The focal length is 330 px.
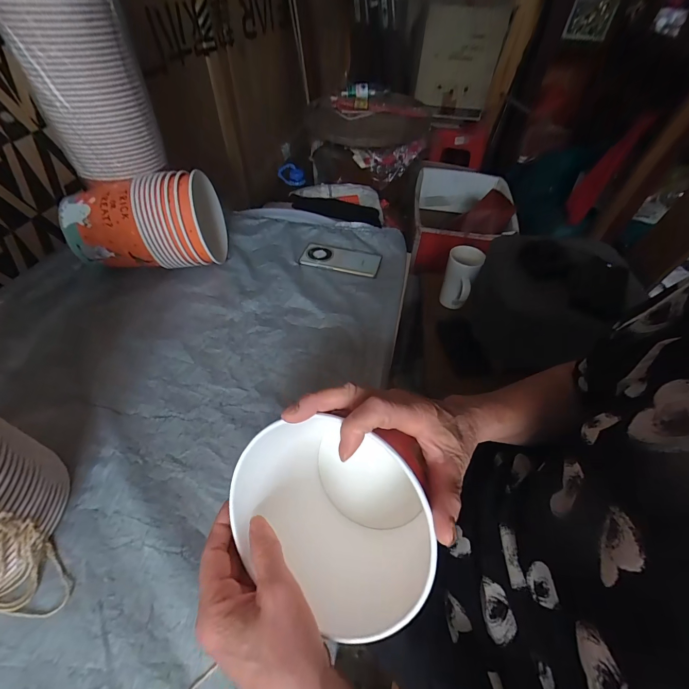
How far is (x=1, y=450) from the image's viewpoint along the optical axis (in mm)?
317

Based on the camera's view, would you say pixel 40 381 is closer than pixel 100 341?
Yes

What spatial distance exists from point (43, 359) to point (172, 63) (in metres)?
0.75

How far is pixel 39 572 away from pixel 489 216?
5.201 ft

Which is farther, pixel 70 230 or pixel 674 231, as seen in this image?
pixel 674 231

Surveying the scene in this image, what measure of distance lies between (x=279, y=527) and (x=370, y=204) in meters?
1.06

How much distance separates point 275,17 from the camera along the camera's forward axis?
0.94 metres

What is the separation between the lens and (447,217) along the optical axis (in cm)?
162.6

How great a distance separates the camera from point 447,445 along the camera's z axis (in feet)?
0.85

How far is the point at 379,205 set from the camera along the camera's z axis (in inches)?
44.11

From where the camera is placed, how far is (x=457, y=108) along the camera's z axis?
213.8 centimetres

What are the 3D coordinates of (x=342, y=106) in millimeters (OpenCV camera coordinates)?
(-9, -912, 1265)

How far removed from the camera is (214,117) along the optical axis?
94.7 centimetres

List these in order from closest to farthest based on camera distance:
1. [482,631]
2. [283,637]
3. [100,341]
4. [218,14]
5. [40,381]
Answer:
[283,637] → [482,631] → [40,381] → [100,341] → [218,14]

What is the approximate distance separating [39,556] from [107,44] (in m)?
0.68

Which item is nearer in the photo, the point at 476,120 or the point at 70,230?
the point at 70,230

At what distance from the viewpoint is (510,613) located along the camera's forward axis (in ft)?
0.98

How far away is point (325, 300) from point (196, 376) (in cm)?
24.9

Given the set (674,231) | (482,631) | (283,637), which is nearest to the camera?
(283,637)

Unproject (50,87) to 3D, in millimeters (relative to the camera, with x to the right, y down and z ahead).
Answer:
(-445, -389, 499)

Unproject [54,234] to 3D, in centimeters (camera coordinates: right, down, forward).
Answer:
(-55.6, -21.2, 63.2)

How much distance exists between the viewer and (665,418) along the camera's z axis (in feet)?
0.68

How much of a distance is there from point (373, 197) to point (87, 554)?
115.4 centimetres
